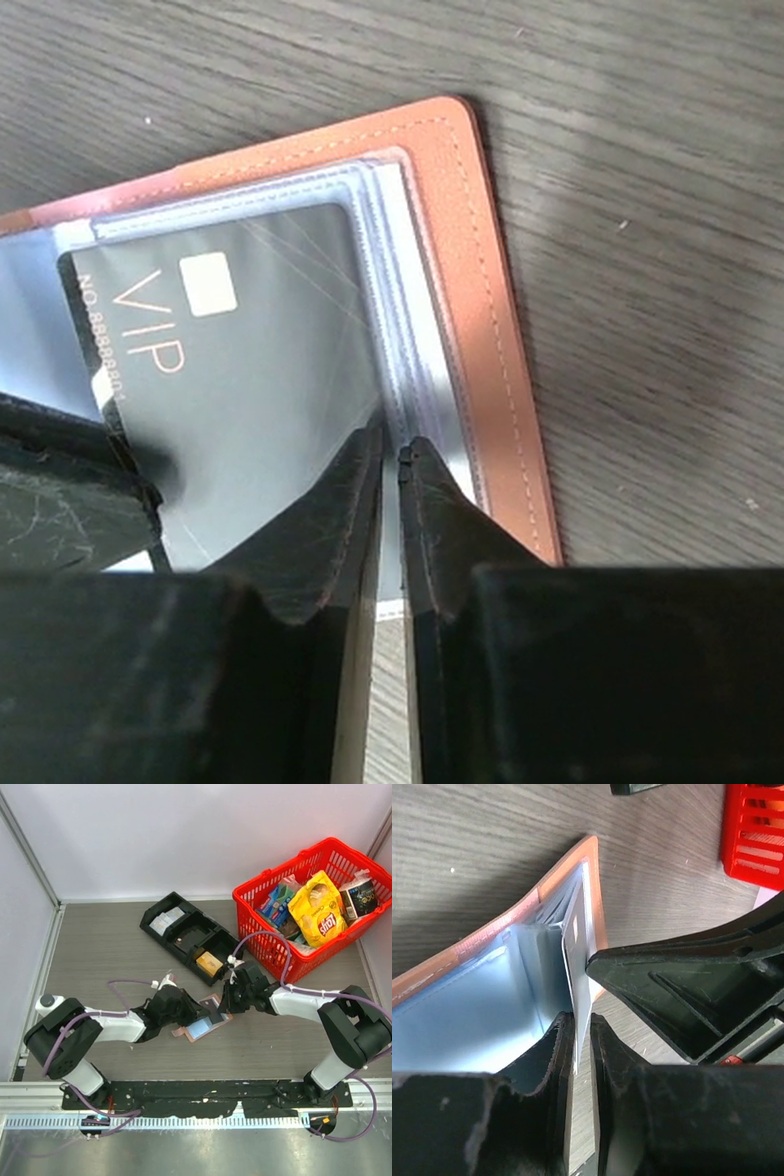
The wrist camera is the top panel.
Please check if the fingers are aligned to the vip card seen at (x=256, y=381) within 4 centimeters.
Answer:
yes
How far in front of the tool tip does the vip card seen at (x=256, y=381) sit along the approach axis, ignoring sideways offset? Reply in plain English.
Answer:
The remaining forward travel before the fingers are even with the vip card seen at (x=256, y=381) is 1.1 centimeters.
